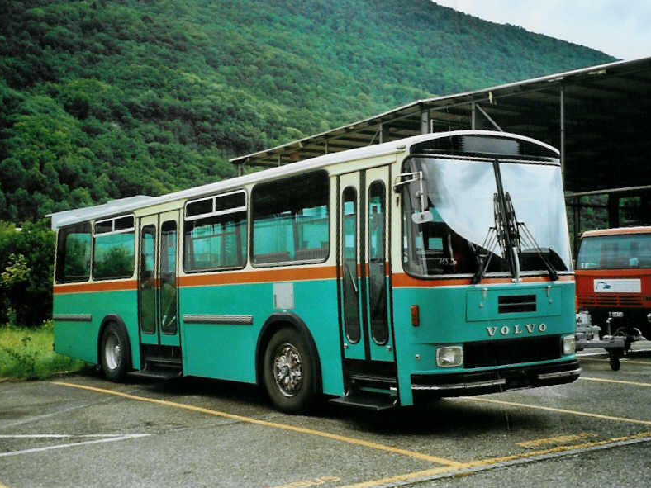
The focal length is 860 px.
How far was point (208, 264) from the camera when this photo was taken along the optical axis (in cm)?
1069

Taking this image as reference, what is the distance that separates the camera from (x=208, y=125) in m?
40.5

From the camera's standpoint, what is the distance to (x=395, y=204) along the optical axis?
7.75m

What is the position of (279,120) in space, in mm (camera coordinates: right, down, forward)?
(-1752, -4735, 32741)

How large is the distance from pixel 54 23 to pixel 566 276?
735 inches

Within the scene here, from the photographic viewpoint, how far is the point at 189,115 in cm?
4143

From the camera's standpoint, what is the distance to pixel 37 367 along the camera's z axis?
1412 cm

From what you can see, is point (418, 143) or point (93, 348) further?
point (93, 348)

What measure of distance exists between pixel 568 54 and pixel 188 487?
1274 centimetres

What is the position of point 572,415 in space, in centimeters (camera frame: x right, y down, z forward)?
(244, 170, 850)

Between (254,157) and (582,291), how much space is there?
647 inches

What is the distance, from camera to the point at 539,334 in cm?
800

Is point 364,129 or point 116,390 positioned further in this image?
point 364,129

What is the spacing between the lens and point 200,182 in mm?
33381

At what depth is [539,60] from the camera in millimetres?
19464

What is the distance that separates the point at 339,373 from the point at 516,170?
2595mm

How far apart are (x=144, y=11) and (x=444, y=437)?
19719 millimetres

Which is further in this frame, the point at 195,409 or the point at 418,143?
the point at 195,409

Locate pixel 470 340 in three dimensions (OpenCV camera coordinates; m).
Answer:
(1.27, 0.85, 7.52)

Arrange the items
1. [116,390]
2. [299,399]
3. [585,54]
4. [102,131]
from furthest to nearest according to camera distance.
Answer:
[102,131]
[585,54]
[116,390]
[299,399]

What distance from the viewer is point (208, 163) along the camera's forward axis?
1403 inches

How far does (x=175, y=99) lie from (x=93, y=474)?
30.9 meters

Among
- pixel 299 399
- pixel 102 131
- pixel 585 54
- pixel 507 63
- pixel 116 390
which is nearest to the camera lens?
pixel 299 399
